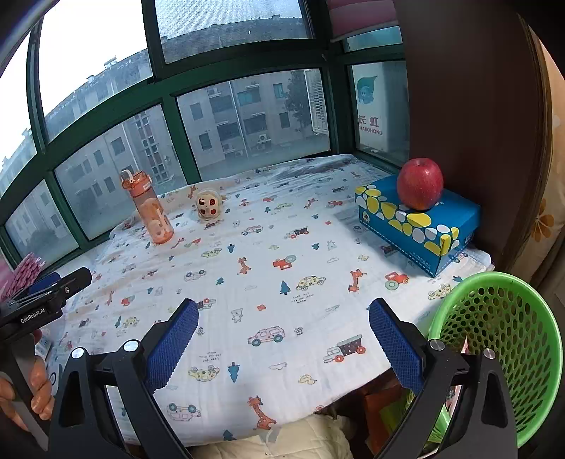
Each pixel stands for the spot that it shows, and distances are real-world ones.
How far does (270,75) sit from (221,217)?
55.3cm

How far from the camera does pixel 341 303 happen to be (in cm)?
31.1

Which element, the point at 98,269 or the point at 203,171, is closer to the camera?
the point at 98,269

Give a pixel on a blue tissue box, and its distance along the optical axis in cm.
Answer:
(420,222), 28.5 cm

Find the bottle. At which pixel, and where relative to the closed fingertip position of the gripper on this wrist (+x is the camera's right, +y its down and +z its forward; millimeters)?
(150, 211), offset (-359, -115, 384)

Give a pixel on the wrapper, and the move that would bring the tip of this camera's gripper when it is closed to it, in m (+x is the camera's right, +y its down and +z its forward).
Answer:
(208, 208), offset (-0.204, -0.126, 0.448)

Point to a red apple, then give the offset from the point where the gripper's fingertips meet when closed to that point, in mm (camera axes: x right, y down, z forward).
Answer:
(420, 183), offset (211, -124, 147)

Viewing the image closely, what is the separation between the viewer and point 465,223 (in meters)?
0.26

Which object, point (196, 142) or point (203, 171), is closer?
point (196, 142)

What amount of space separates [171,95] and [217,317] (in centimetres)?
69.8

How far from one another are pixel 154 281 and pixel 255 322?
28.5 centimetres

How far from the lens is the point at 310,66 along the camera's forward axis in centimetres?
61.7

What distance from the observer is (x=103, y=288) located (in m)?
0.45

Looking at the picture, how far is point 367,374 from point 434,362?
20.4 cm

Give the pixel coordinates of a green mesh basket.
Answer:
(501, 339)

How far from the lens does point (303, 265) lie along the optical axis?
0.40 m

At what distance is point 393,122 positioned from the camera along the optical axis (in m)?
0.82

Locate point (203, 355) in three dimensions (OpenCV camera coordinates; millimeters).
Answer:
(-118, 172, 280)

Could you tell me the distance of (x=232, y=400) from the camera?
0.22 meters

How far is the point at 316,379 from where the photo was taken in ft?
0.74

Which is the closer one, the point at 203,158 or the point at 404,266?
the point at 404,266

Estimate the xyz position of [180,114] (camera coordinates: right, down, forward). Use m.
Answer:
(-0.352, -0.438, 0.602)
